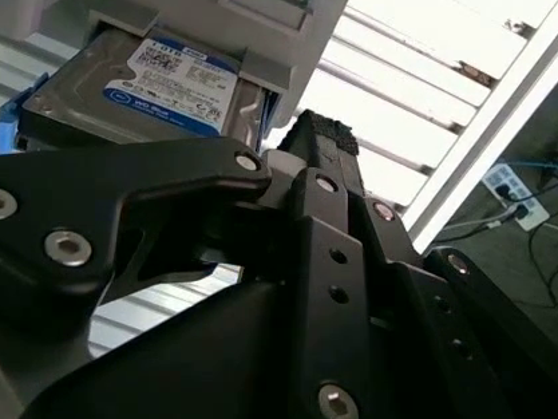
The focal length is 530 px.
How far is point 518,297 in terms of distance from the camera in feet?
5.17

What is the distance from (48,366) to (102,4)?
292mm

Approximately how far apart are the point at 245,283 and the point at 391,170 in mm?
326

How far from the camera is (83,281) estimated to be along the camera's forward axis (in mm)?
72

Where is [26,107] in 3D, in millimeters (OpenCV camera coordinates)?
(-105, -42, 217)

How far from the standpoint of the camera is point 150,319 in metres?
0.51

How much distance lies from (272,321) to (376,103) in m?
0.31

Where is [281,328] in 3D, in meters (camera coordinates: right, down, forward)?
(0.000, 0.018, 0.083)

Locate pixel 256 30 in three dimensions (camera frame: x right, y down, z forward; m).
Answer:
(-0.015, -0.116, 0.337)

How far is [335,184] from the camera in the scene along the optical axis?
0.13m

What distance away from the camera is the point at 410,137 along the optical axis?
0.39 meters

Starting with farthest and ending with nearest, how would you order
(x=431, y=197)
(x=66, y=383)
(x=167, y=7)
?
(x=431, y=197) → (x=167, y=7) → (x=66, y=383)

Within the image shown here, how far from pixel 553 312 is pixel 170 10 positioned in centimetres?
161.8

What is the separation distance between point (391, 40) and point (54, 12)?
222 mm

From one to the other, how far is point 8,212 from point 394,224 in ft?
0.28

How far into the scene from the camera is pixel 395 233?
0.416 feet

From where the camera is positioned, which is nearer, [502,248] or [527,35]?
[527,35]

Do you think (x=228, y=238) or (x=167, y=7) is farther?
(x=167, y=7)

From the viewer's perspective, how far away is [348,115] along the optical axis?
0.38 m

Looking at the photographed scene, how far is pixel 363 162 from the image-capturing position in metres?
0.40

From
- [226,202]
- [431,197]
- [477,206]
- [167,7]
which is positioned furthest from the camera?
[477,206]

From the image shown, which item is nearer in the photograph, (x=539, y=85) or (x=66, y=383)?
(x=66, y=383)

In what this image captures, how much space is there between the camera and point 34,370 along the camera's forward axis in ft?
0.23
